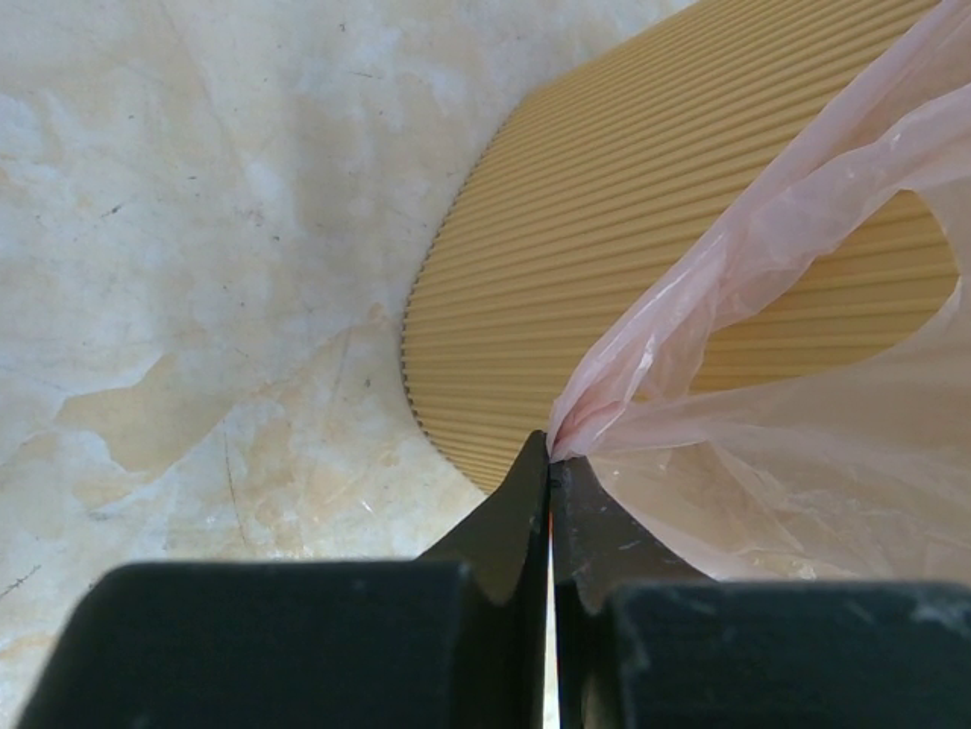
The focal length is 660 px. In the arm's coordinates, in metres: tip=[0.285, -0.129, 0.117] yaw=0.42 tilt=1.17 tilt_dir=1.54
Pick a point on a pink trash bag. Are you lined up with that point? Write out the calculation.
Pink trash bag: at (968, 459)
Going straight down, the gripper lands at: (328, 444)
Offset right in the picture ≈ 0.039 m
Offset up in the picture ≈ -0.001 m
Picture right, in the arm's axes = (cos(yaw), sin(yaw)) = (cos(0.42), sin(0.42)) = (0.913, 0.408)
Picture up, in the arm's axes = (-sin(yaw), cos(yaw)) = (-0.408, 0.913)
Move = offset right · picture right + offset up · picture up = 0.039 · (0.913, 0.408) + (-0.001) · (-0.408, 0.913) = (0.036, 0.015) m
Target = tip + move = (0.285, -0.129) + (0.036, 0.015) = (0.321, -0.114) m
Length of the move = √(0.036² + 0.015²) = 0.039 m
Lined up (within 0.02 m)? 0.039 ≥ 0.02, so no
